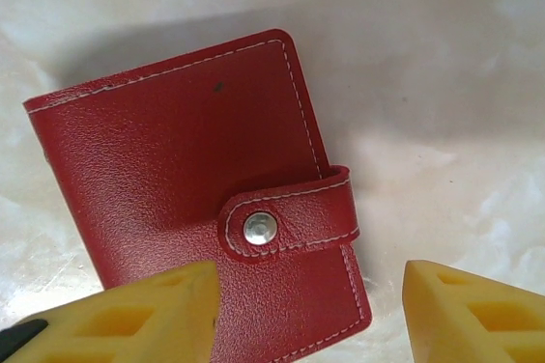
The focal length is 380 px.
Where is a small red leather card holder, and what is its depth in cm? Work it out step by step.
Pixel: (184, 160)
Edge pixels: (91, 261), (326, 159)
Span in pixels = √((326 − 91)² + (261 − 159)²) = 256 px
Actual span ≈ 7.3 cm
Distance from the camera = focal length × actual span ÷ span in pixels = 380 × 7.3 ÷ 256 = 10.8 cm
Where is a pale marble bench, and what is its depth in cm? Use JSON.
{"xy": [464, 44], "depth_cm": 12.4}
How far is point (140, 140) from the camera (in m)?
0.10
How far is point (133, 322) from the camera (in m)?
0.07
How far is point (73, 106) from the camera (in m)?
0.10
